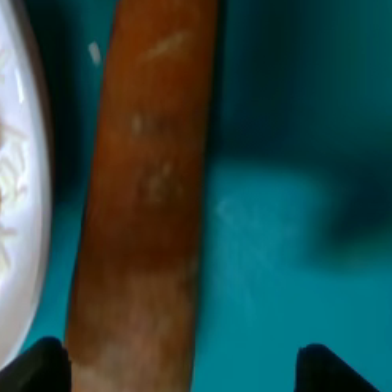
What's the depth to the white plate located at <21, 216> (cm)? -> 11.5
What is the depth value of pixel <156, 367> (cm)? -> 10.3
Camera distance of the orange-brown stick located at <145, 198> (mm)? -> 91
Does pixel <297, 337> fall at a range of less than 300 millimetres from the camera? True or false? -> True
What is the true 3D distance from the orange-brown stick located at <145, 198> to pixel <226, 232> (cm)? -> 3.0
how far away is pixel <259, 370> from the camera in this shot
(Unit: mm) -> 130
